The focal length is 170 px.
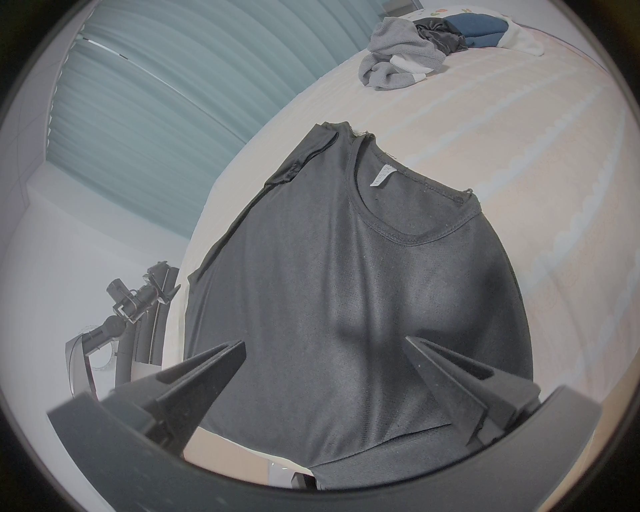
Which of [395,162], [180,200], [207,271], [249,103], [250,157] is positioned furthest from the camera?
[180,200]

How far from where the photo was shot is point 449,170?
0.431ft

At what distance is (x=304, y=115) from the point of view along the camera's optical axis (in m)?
0.479

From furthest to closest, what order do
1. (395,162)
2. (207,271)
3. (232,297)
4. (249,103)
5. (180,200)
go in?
(180,200) → (249,103) → (207,271) → (232,297) → (395,162)

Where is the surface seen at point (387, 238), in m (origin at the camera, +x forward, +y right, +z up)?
(0.147, 0.061, 0.016)

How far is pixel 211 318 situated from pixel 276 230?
0.224m

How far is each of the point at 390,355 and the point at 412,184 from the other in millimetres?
153

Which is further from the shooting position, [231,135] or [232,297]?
[231,135]

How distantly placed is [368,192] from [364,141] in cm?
9.6

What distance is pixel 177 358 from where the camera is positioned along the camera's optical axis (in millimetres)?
392

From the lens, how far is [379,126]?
217mm

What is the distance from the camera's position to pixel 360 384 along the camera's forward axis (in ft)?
0.363

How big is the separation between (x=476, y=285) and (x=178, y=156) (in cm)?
207.7

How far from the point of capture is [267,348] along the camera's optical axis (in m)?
0.182

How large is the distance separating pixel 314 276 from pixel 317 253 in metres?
0.026

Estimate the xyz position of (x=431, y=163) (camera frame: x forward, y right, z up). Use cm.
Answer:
(14.6, 11.6, 9.5)

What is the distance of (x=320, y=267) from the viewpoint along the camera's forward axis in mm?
181

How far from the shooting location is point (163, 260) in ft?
5.864

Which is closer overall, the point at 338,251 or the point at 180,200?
the point at 338,251

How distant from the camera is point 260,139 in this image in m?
0.777

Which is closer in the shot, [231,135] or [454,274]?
[454,274]

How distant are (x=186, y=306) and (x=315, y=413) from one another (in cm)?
55.6

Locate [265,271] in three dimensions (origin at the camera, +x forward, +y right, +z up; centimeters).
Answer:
(23.9, -7.6, -2.2)
